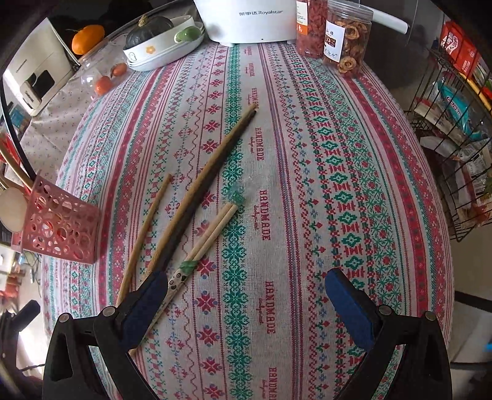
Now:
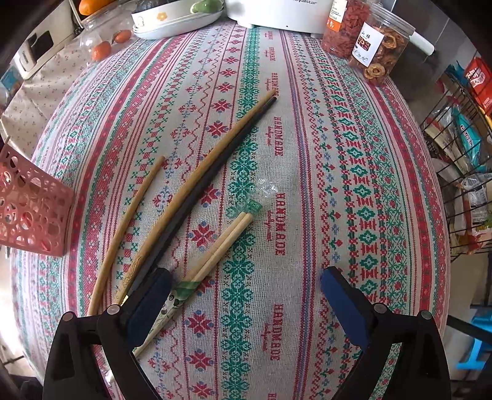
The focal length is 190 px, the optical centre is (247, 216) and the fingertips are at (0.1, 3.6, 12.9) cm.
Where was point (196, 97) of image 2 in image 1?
[191, 121]
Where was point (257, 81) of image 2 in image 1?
[240, 98]
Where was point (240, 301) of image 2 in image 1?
[237, 280]
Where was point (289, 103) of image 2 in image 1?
[267, 113]
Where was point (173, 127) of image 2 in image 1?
[175, 149]
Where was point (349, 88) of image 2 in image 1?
[324, 86]
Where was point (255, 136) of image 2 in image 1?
[240, 147]
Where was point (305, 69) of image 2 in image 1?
[281, 78]
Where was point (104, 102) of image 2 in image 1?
[115, 133]
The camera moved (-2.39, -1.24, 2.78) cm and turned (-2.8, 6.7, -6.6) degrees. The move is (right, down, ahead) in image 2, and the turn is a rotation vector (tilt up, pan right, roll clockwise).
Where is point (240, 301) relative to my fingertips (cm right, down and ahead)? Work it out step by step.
Match in image 1: (237, 280)
Lens distortion: too large to triangulate
Depth by eye ≈ 10.6 cm
Right of the camera ≈ -0.4 cm
Down from the camera ≈ 5.1 cm
From the fingertips = (right, down, depth) − fingertips = (-0.4, 5.1, 10.6) − (0.1, 3.6, 12.9) = (-0.5, 1.5, -2.3) cm
Between the fingers? maybe
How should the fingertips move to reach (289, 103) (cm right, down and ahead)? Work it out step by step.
Match in image 1: (267, 113)
Lens distortion: noticeable, but triangulation still works here
Corrected for the turn = (267, 113) rotated by (2.8, -6.7, 6.6) degrees = (257, 103)
Parallax in x = 257 − 289 = -32 px
Pixels from centre = 257 − 247 = 10 px
Depth = (focal length × move right − pixels from centre × move ahead) / parallax = (190 × (-2.39) − 10 × 2.78) / (-32) = (-454.1 − 27.8) / (-32) = -481.9 / (-32) = 15.1 cm
Right of the camera ≈ 3.9 cm
Down from the camera ≈ -10.5 cm
From the fingertips = (right, down, depth) − fingertips = (3.9, -10.5, 15.1) − (0.1, 3.6, 12.9) = (3.8, -14.1, 2.2) cm
Between the fingers? no
